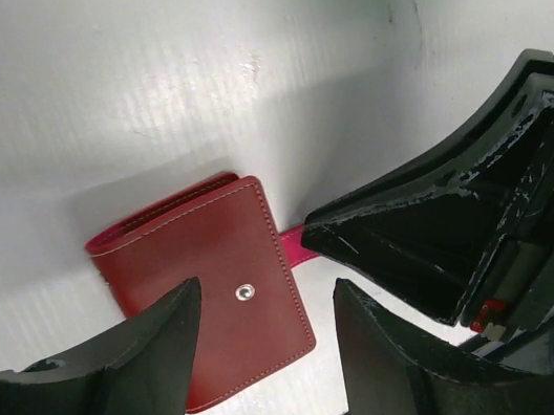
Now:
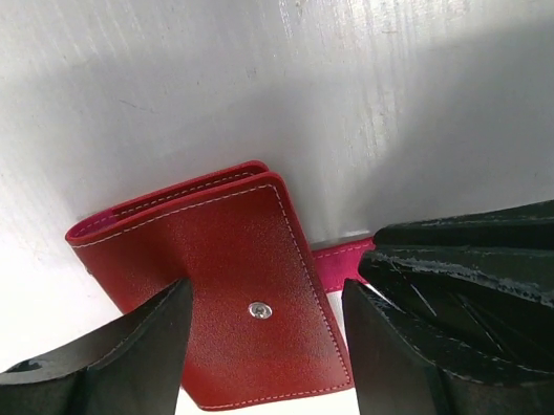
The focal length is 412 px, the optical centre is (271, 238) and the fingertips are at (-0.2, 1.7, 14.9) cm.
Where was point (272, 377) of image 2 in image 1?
[255, 355]
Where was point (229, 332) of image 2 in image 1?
[220, 317]
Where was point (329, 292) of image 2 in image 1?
[294, 267]
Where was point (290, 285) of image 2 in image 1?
[267, 266]
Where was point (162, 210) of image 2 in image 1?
[168, 216]
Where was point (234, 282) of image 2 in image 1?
[224, 270]
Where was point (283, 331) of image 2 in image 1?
[262, 308]
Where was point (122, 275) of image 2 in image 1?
[132, 278]
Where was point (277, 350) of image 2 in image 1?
[258, 327]
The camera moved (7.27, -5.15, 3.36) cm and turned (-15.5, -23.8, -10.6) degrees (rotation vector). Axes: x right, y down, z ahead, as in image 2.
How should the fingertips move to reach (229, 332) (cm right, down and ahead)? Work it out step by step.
Same point in image 1: (220, 317)
Lens distortion: small
With the camera's turn undone = (220, 317) rotated by (15.5, 23.8, 10.6) degrees = (391, 210)
Shift in x = 391 - 229 = 162 px
Pixels from centre = 391 - 271 = 120 px
Depth = (focal length * move right - pixels from centre * move ahead) / shift = (412 * 7.27 - 120 * 3.36) / 162 = (2995.24 - 403.2) / 162 = 2592.04 / 162 = 16.0 cm
Right of the camera = (x - centre x) * depth / focal length = (229 - 271) * 16.0 / 412 = -1.6 cm
Down from the camera = (y - centre y) * depth / focal length = (332 - 238) * 16.0 / 412 = 3.7 cm
Offset = (right, down, depth) - fingertips = (-1.6, 3.7, 16.0) - (-0.2, 1.7, 14.9) = (-1.4, 2.0, 1.1) cm
Would the fingertips close on that exact spot? no
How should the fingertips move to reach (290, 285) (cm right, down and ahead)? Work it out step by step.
Same point in image 1: (267, 266)
Lens distortion: small
With the camera's turn undone = (267, 266) rotated by (15.5, 23.8, 10.6) degrees = (455, 166)
Shift in x = 455 - 290 = 165 px
Pixels from centre = 455 - 271 = 184 px
Depth = (focal length * move right - pixels from centre * move ahead) / shift = (412 * 7.27 - 184 * 3.36) / 165 = (2995.24 - 618.24) / 165 = 2377 / 165 = 14.4 cm
Right of the camera = (x - centre x) * depth / focal length = (290 - 271) * 14.4 / 412 = 0.7 cm
Down from the camera = (y - centre y) * depth / focal length = (285 - 238) * 14.4 / 412 = 1.6 cm
Offset = (right, down, depth) - fingertips = (0.7, 1.6, 14.4) - (-0.2, 1.7, 14.9) = (0.9, -0.1, -0.5) cm
Would the fingertips close on that exact spot? yes
